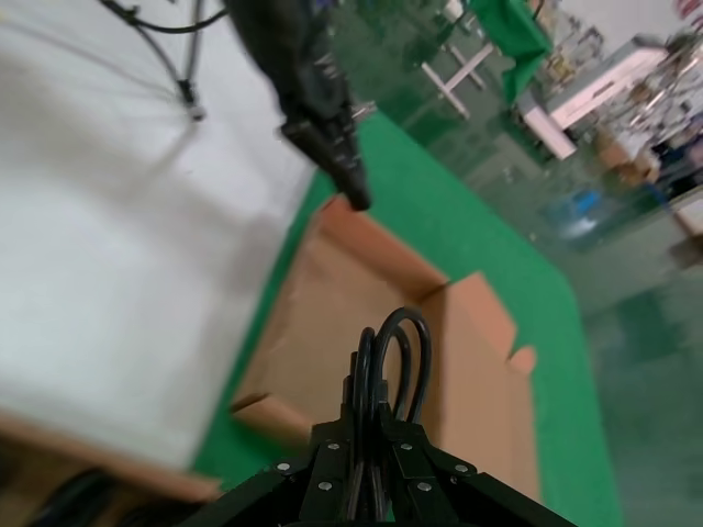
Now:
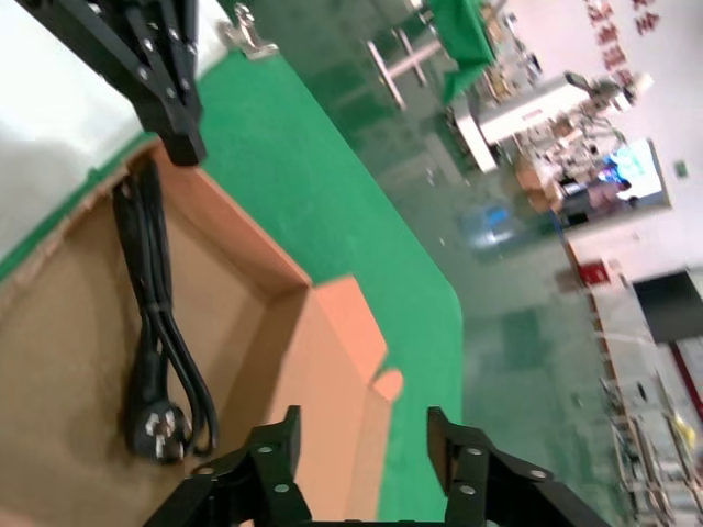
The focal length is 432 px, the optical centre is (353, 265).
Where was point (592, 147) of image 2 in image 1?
[683, 104]
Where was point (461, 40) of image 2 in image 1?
[514, 37]
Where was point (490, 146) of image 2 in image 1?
[564, 131]
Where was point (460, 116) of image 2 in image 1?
[527, 109]
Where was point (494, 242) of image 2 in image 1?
[590, 227]
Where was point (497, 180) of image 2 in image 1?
[578, 164]
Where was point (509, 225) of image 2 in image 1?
[602, 207]
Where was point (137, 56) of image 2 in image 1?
[333, 148]
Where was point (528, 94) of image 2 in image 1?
[595, 69]
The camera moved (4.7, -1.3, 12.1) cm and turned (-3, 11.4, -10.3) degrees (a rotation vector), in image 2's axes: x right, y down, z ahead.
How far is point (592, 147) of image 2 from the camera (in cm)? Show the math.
In image 1: (683, 104)
Lens distortion: small
With the camera's turn undone = (683, 104) rotated by (3, -11.4, 10.3) degrees = (589, 148)
Shift in x = 589 - 592 = -3 px, too small to triangulate
Estimated depth ~ 518.0 cm
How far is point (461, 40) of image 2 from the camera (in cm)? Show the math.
In image 1: (514, 37)
Lens distortion: small
With the camera's turn undone = (514, 37) rotated by (3, -11.4, 10.3) degrees = (463, 47)
Shift in y = 47 - 40 = 7 px, too small to triangulate
Estimated depth ~ 281.9 cm
